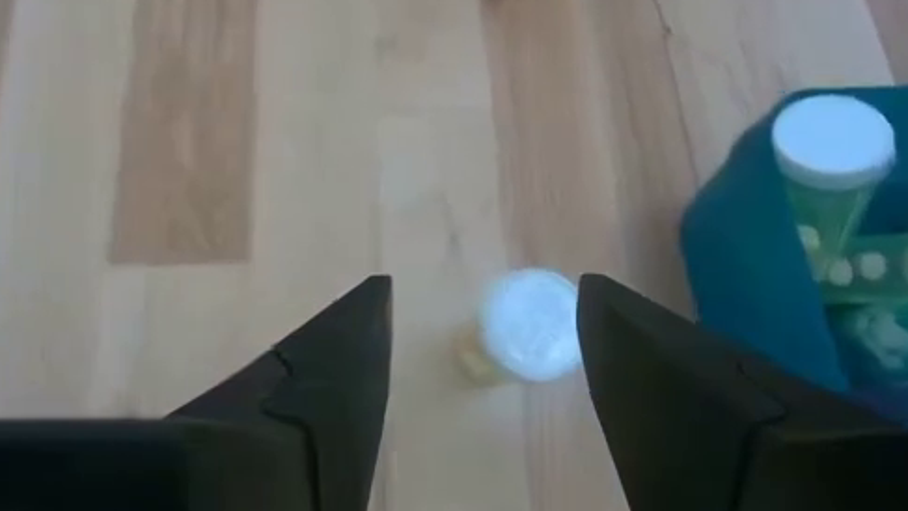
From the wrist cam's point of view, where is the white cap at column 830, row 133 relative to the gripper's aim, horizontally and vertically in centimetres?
Right 9.3 centimetres, then up 1.6 centimetres

